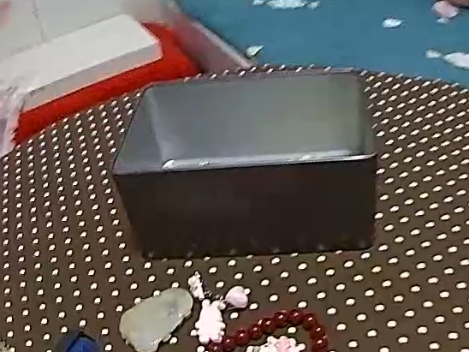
**Width across the grey box at x=252, y=162, please. [inches] Reply in plain English.**
I'd put it at 5.5 inches.

**I want to know how far the grey box at x=252, y=162 is from the camera. [inches] Reply in plain English.**
Approximately 10.6 inches.

